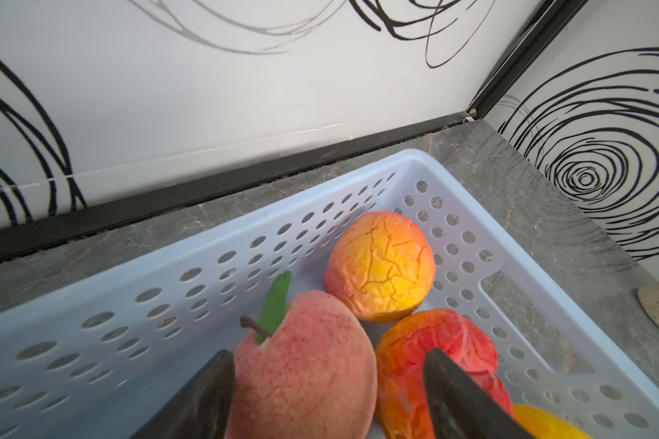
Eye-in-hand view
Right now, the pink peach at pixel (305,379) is 1.4 cm from the gripper tips.
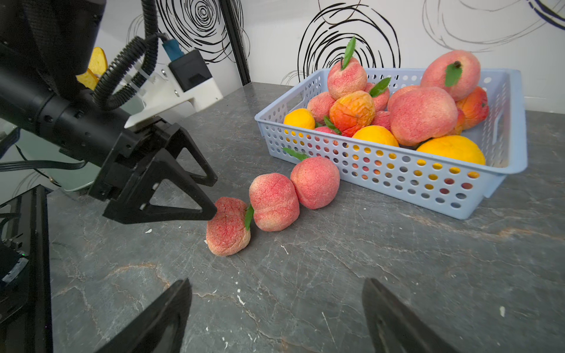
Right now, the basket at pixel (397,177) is 22.6 cm from the gripper tips.
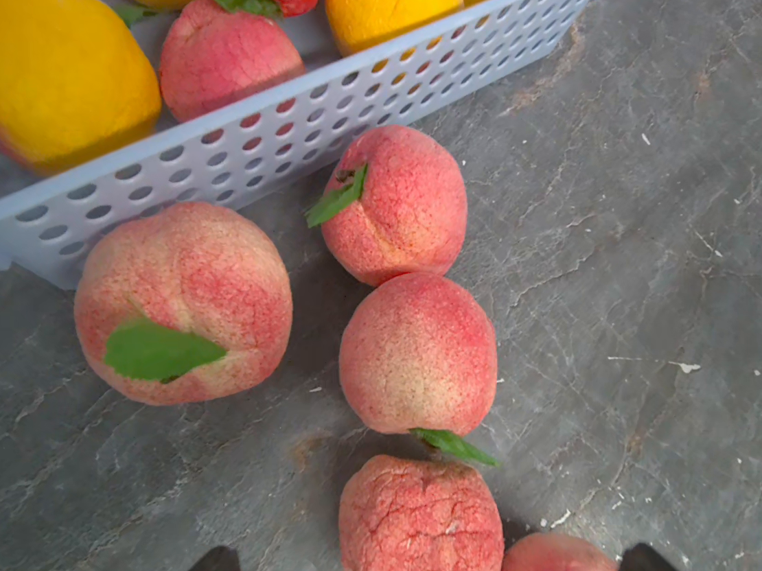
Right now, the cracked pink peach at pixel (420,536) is 8.2 cm from the gripper tips.
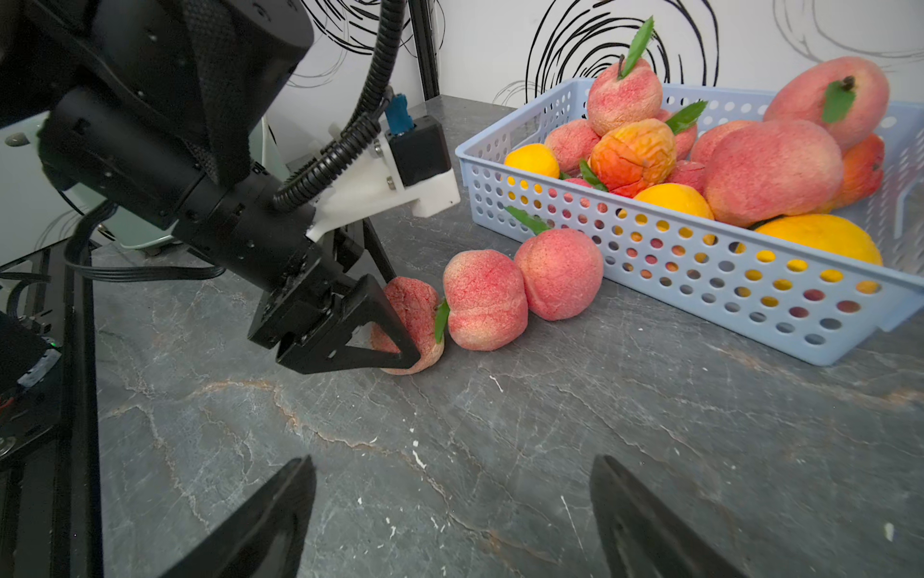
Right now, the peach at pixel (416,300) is 16.1 cm from the gripper tips.
